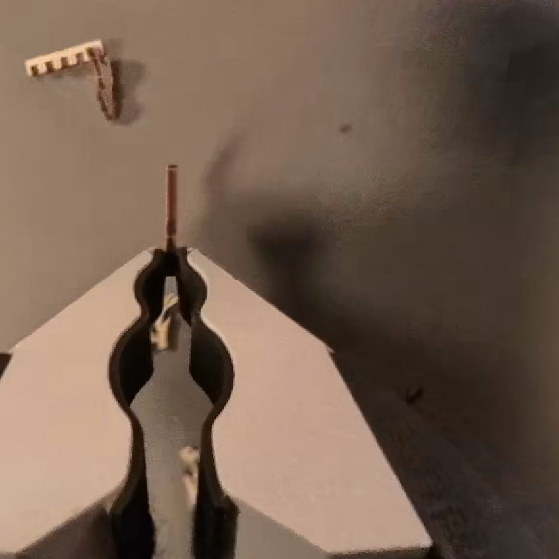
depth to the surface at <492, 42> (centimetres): 22
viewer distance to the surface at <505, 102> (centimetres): 21
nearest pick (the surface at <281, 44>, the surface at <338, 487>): surface at <338, 487>
